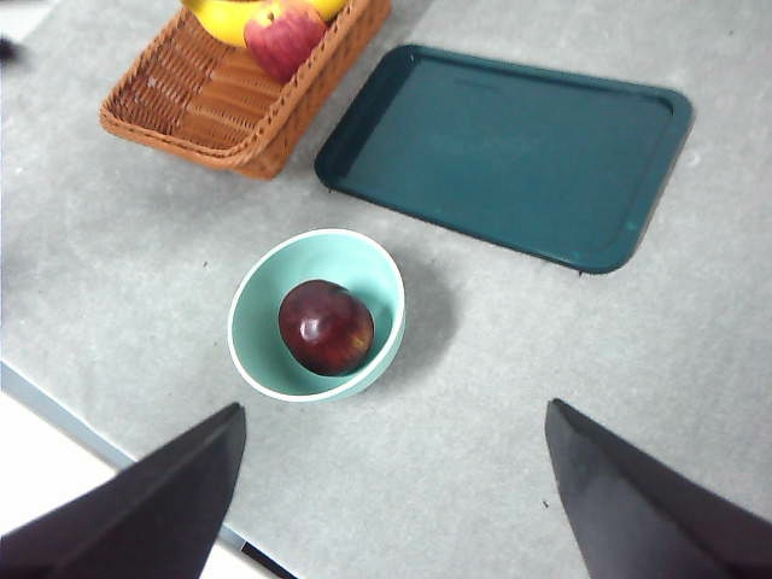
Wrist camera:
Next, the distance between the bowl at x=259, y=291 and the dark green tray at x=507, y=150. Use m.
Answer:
around 0.218 meters
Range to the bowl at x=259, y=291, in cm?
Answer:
around 38.9 centimeters
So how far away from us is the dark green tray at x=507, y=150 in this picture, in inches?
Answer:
around 16.8 inches
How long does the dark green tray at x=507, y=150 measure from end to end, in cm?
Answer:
around 27.0 centimeters
